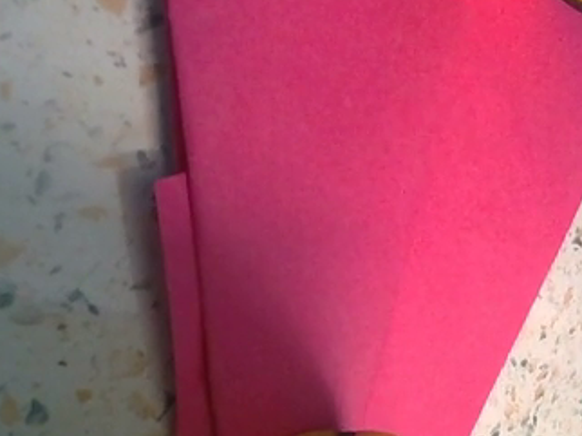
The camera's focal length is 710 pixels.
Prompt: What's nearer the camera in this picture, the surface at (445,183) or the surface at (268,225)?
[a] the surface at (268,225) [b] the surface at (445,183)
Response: [a]

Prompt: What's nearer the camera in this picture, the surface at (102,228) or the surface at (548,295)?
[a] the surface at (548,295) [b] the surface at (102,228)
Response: [b]

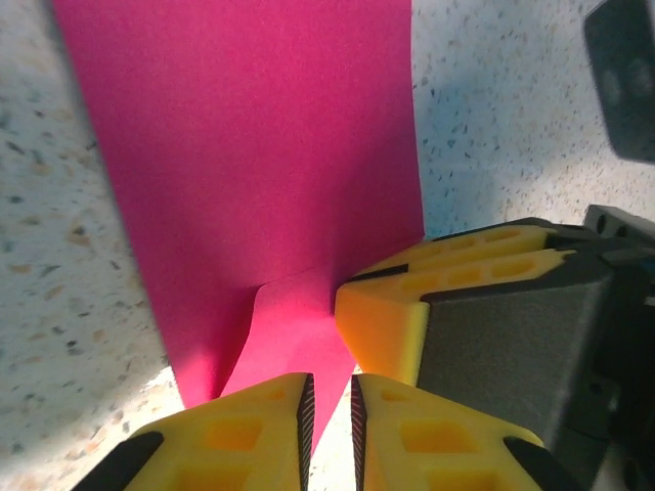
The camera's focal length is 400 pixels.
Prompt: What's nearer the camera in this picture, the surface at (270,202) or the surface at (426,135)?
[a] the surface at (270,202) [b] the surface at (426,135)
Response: [a]

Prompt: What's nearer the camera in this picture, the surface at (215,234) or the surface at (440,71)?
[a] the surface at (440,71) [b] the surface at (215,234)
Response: [b]

